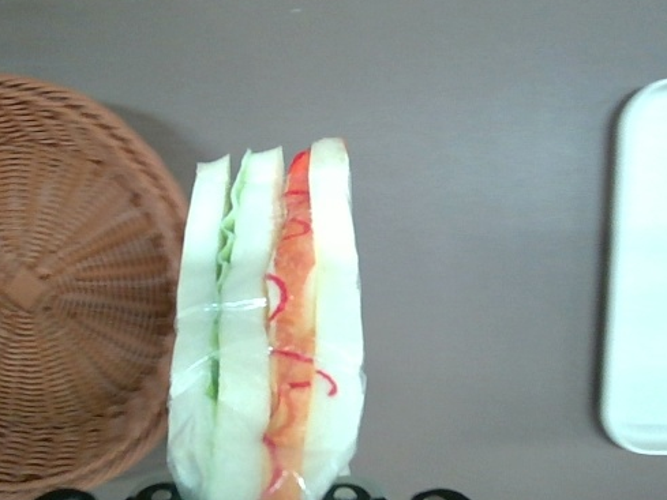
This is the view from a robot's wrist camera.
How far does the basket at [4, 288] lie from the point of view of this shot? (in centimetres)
Roughly 38.2 cm.
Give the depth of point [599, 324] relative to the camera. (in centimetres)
Roughly 39.1 cm.
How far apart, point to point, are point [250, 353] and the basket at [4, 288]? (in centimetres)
Roughly 34.6 cm.
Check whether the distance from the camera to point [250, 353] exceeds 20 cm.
Nope.
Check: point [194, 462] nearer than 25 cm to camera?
Yep.
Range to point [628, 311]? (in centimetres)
Roughly 38.8 cm.
